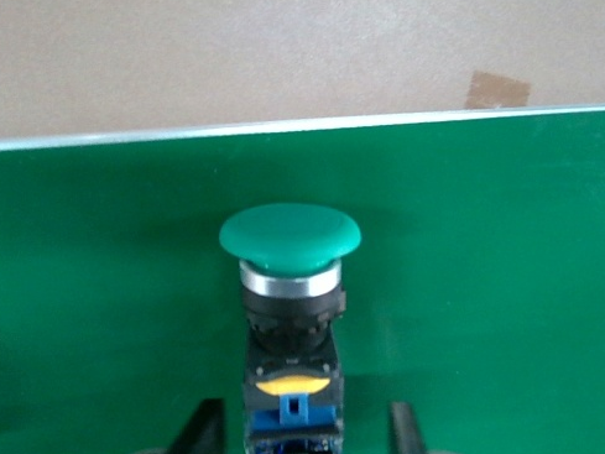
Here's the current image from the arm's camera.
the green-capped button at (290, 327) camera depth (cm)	13.2
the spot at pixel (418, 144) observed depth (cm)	14.8
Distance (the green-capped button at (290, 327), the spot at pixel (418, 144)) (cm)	6.8
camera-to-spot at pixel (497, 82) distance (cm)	21.4
